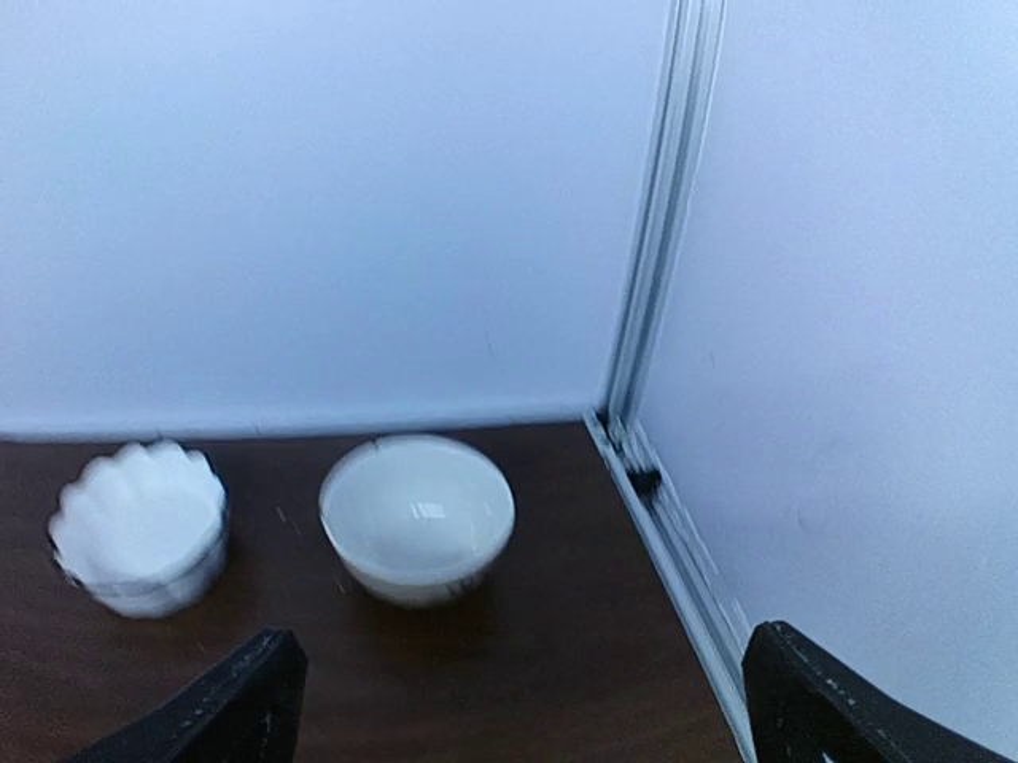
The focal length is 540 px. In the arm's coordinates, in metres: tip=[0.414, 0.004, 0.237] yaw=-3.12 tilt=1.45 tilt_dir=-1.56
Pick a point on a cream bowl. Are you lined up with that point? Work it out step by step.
Cream bowl: at (419, 512)
Where the gripper would land if lowered straight down: below the picture
Offset right in the picture ≈ -0.064 m
Offset up in the picture ≈ 0.216 m
Picture right, in the arm's axes = (cos(yaw), sin(yaw)) = (cos(-3.12), sin(-3.12)) = (-1.000, -0.022)
Picture up, in the arm's axes = (-sin(yaw), cos(yaw)) = (0.022, -1.000)
Move = offset right × picture right + offset up × picture up = -0.064 × (-1.000, -0.022) + 0.216 × (0.022, -1.000) = (0.069, -0.215) m
New position = tip + move = (0.414, 0.004) + (0.069, -0.215) = (0.483, -0.211) m
Distance to move = √(0.069² + (-0.215)²) = 0.226 m
Lined up (within 0.02 m)? 0.226 ≥ 0.02, so no
